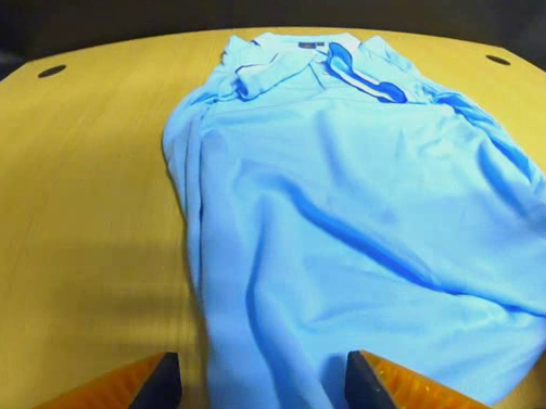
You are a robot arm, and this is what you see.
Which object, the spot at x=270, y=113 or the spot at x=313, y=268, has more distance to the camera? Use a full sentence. Between the spot at x=270, y=113 and the spot at x=313, y=268, the one lying at greater depth is the spot at x=270, y=113.
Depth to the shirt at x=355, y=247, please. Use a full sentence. The shirt at x=355, y=247 sits 0.190 m from the camera.
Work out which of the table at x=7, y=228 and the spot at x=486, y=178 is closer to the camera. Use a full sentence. Of the table at x=7, y=228 and the spot at x=486, y=178, the one in front from the camera's view is the table at x=7, y=228.
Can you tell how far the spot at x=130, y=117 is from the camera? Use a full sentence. The depth at the spot at x=130, y=117 is 0.317 m.
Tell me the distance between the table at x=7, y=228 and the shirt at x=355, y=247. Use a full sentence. Measured in 3D, the distance from the table at x=7, y=228 to the shirt at x=355, y=247 is 0.242 m.
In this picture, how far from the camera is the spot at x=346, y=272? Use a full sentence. The range from the camera to the spot at x=346, y=272 is 0.179 m.
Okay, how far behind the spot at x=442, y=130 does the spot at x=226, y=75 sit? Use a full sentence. How much farther the spot at x=226, y=75 is than the spot at x=442, y=130 from the camera: 0.066 m.
